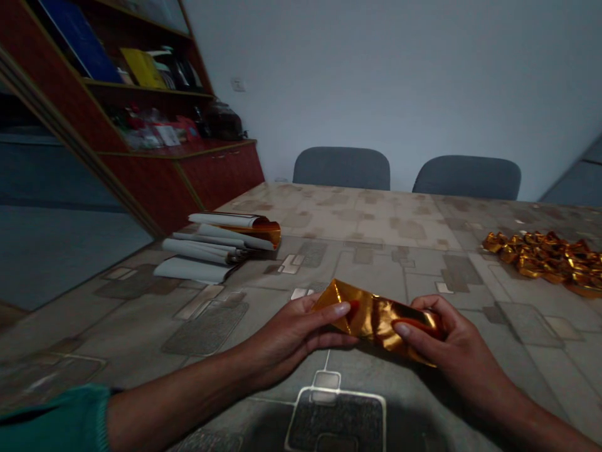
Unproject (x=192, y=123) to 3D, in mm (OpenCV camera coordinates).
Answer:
(-716, -952, 1619)

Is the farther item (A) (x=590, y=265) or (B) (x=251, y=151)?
(B) (x=251, y=151)

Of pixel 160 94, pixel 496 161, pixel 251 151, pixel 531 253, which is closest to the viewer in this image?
pixel 531 253

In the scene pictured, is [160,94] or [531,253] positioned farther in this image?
[160,94]

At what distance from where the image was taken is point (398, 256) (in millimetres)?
372

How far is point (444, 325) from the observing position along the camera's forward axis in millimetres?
182

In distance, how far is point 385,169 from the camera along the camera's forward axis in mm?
756

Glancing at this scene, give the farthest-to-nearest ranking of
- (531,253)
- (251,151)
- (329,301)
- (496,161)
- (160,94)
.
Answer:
(251,151) → (160,94) → (496,161) → (531,253) → (329,301)

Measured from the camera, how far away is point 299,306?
0.785 feet

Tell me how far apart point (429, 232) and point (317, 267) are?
1.012 ft

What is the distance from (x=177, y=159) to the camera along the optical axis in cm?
123.1

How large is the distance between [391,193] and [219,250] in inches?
23.45

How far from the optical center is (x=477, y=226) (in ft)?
1.419

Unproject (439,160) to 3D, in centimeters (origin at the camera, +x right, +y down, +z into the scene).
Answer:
(51.2, -33.1, 63.0)

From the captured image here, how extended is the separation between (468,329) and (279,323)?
0.628ft

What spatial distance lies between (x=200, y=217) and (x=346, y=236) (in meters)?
0.297

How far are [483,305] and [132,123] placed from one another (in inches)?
69.65

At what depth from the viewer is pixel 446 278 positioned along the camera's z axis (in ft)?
1.004

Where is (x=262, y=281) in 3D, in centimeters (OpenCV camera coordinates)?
(-5.9, 12.3, 36.3)

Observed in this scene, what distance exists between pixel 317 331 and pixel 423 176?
75.7 centimetres

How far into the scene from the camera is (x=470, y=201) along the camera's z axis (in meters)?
0.569

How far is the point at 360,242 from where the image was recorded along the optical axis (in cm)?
43.3

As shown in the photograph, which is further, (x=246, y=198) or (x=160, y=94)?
(x=160, y=94)
